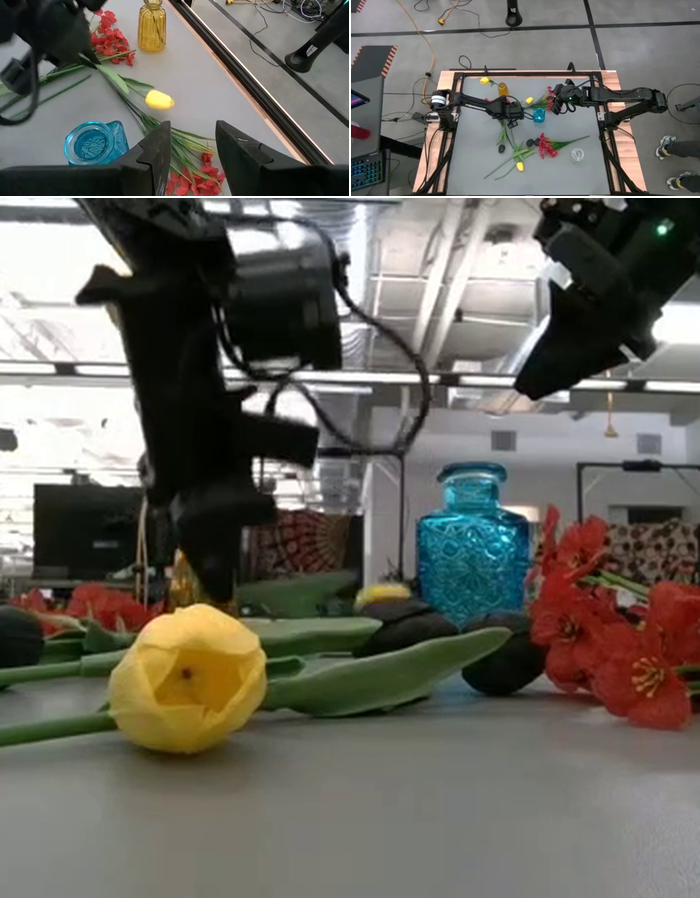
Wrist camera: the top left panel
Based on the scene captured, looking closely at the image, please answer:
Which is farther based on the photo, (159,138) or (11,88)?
(11,88)

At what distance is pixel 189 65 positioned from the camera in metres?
0.418

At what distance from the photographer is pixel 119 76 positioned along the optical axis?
1.201ft

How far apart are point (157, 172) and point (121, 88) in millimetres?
312

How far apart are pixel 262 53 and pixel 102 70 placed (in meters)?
1.998

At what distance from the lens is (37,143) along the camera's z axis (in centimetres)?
28.4

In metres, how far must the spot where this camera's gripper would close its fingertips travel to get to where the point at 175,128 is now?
0.208

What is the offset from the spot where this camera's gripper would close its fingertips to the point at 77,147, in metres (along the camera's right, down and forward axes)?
(-0.107, 0.028, 0.062)

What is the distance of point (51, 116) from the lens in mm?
309

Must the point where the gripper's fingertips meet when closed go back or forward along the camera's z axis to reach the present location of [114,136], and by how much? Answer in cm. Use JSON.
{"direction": "forward", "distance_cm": 7.9}

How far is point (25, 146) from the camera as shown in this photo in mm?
279

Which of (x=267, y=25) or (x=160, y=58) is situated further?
(x=267, y=25)

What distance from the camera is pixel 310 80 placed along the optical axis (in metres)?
1.836

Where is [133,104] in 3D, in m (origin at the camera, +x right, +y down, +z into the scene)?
(-0.085, 0.010, 0.342)

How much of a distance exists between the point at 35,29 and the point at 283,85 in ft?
6.434

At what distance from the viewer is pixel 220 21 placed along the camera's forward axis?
218.4 cm

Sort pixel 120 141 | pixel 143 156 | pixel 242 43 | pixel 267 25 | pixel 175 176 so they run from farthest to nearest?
pixel 267 25 → pixel 242 43 → pixel 175 176 → pixel 120 141 → pixel 143 156

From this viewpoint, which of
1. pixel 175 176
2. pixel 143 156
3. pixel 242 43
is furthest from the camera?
pixel 242 43

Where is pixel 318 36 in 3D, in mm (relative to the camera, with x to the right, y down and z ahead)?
(1318, -591, 1657)

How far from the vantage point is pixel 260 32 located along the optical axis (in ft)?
7.163

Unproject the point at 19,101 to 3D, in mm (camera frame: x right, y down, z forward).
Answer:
(-282, 3, 314)

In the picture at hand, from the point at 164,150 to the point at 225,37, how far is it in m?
2.148

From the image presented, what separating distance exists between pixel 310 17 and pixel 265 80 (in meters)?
1.626

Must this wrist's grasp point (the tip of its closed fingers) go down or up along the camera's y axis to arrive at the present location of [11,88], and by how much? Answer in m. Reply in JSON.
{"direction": "up", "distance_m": 0.032}

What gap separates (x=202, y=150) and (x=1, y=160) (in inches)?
12.07

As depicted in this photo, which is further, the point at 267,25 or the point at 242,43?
the point at 267,25

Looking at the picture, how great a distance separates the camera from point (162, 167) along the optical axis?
0.251 feet
